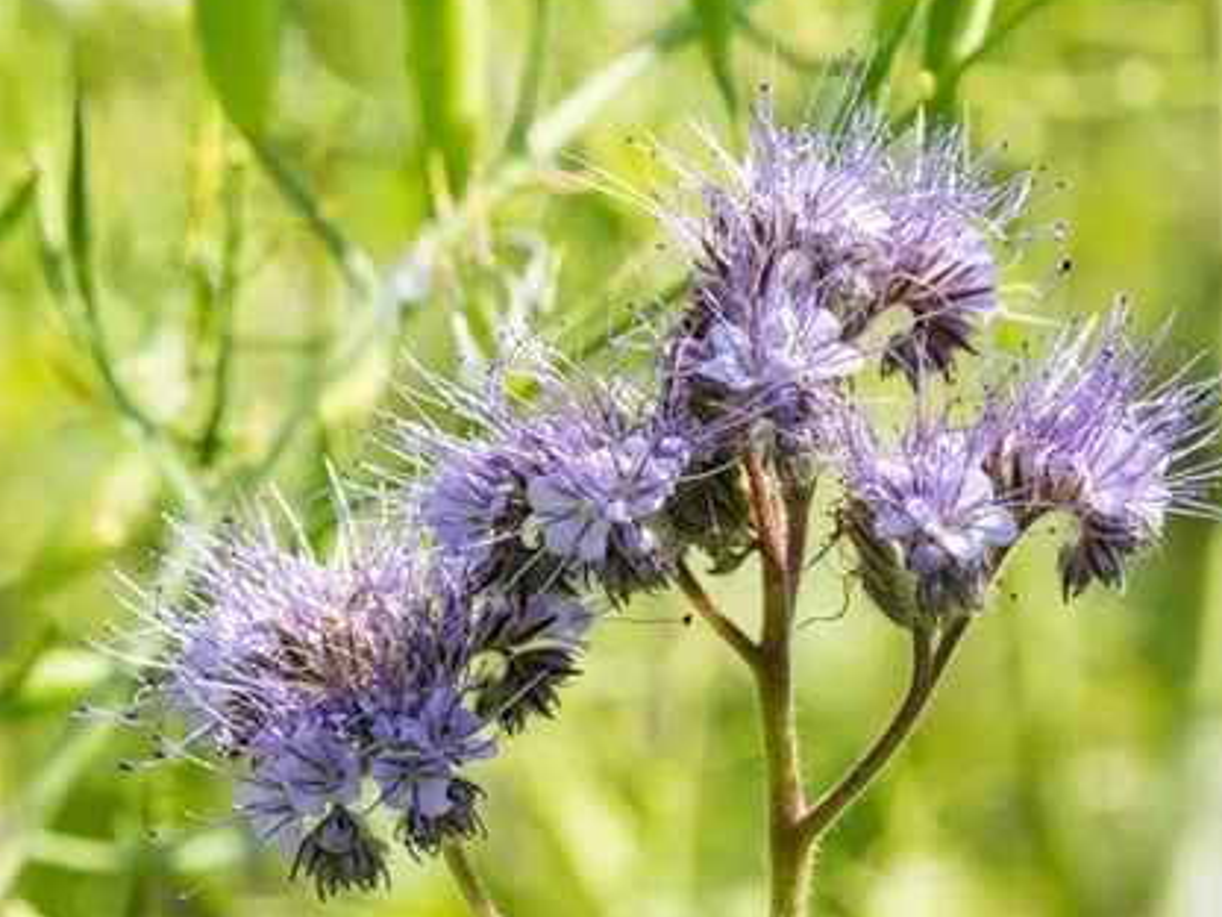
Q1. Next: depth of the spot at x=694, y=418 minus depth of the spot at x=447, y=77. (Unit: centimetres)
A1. -5.7 centimetres.

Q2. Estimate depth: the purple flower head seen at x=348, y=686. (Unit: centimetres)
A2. 34.9 centimetres.

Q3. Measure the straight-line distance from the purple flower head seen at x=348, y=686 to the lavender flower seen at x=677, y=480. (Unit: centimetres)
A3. 3.1 centimetres.

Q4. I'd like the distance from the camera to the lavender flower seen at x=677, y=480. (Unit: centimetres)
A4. 34.1 centimetres.

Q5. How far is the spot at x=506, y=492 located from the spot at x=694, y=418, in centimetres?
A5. 1.6 centimetres.

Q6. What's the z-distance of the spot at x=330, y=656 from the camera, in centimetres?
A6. 35.2 centimetres.

